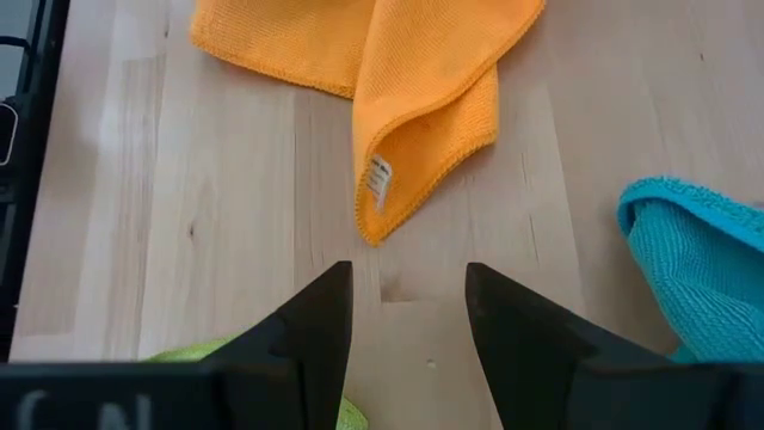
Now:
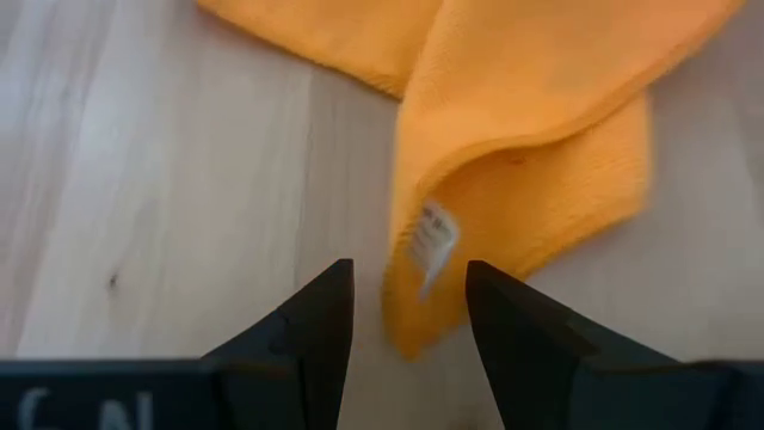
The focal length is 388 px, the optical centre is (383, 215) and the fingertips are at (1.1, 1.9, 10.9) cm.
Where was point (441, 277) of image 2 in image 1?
[387, 197]
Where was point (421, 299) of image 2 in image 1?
[378, 212]
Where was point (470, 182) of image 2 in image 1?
[397, 140]
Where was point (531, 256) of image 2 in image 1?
[433, 178]
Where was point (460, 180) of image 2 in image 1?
[391, 140]
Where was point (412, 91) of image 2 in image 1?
[359, 90]
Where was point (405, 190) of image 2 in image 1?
[361, 152]
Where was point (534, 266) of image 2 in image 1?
[434, 184]
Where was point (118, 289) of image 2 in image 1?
[195, 238]
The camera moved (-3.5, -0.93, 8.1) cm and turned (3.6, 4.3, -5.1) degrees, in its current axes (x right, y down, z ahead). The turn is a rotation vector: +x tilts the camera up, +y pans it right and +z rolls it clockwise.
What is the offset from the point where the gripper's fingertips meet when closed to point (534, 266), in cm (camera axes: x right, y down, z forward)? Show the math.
Same point in image 1: (434, 184)
Lens distortion: small
With the camera's turn undone = (434, 184) rotated by (-3.6, -4.3, 5.1) degrees = (406, 212)
Parallax in x = 406 - 534 = -128 px
Pixels from centre = 406 - 383 = 23 px
Depth = (focal length * move right - pixels from centre * move ahead) / parallax = (388 * (-3.5) - 23 * 8.1) / (-128) = (-1358 - 186.3) / (-128) = -1544.3 / (-128) = 12.1 cm
Right of the camera = (x - centre x) * depth / focal length = (534 - 383) * 12.1 / 388 = 4.7 cm
Down from the camera = (y - centre y) * depth / focal length = (266 - 215) * 12.1 / 388 = 1.6 cm
Offset = (right, down, depth) - fingertips = (4.7, 1.6, 12.1) - (1.1, 1.9, 10.9) = (3.6, -0.3, 1.2) cm
Is that point where the fingertips would close? maybe
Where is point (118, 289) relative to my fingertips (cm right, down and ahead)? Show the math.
Same point in image 1: (195, 238)
Lens distortion: small
With the camera's turn undone = (195, 238) rotated by (-3.6, -4.3, 5.1) degrees = (154, 245)
Parallax in y = 245 - 289 = -44 px
Pixels from centre = 245 - 215 = 30 px
Depth = (focal length * move down - pixels from centre * move ahead) / parallax = (388 * (-0.93) - 30 * 8.1) / (-44) = (-360.84 - 243) / (-44) = -603.84 / (-44) = 13.7 cm
Right of the camera = (x - centre x) * depth / focal length = (118 - 383) * 13.7 / 388 = -9.4 cm
Down from the camera = (y - centre y) * depth / focal length = (289 - 215) * 13.7 / 388 = 2.6 cm
Offset = (right, down, depth) - fingertips = (-9.4, 2.6, 13.7) - (1.1, 1.9, 10.9) = (-10.5, 0.7, 2.8) cm
Is that point where the fingertips would close? no
